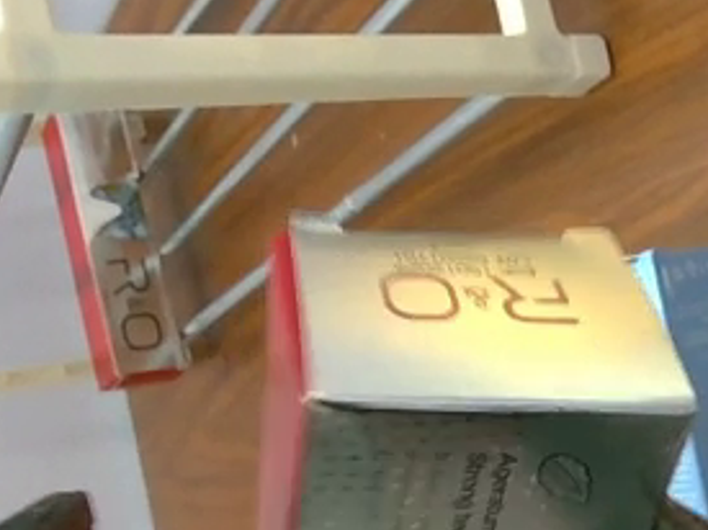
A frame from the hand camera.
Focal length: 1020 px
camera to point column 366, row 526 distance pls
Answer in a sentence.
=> Point column 366, row 526 lies at roughly 4.8 inches from the camera.
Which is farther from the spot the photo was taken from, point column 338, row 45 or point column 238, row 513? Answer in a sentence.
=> From the camera's viewpoint, the farther of point column 338, row 45 and point column 238, row 513 is point column 238, row 513.
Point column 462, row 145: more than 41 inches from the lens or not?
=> no
